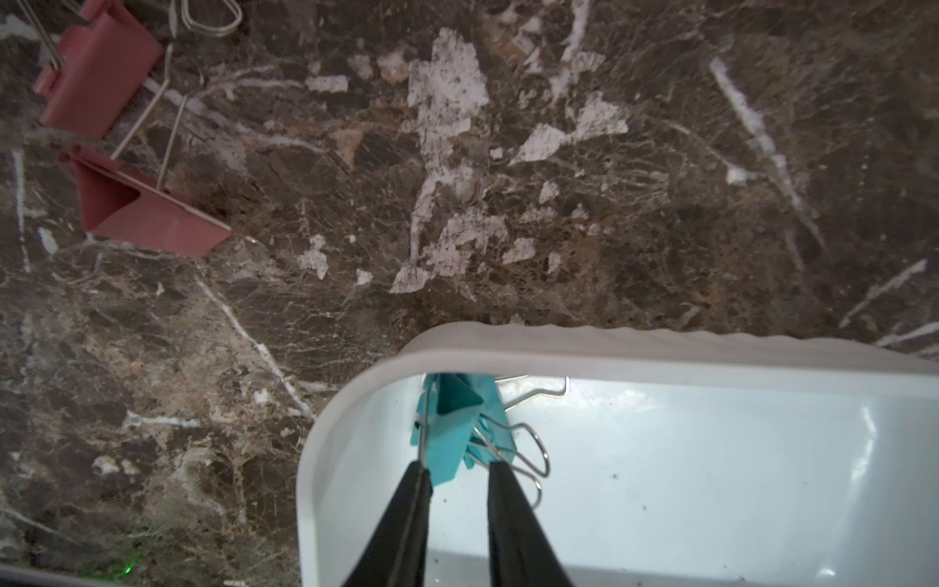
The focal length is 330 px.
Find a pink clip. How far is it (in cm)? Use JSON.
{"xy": [132, 213], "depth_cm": 11.2}
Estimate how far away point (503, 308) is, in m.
0.150
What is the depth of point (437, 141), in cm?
13.8
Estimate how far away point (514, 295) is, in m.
0.149
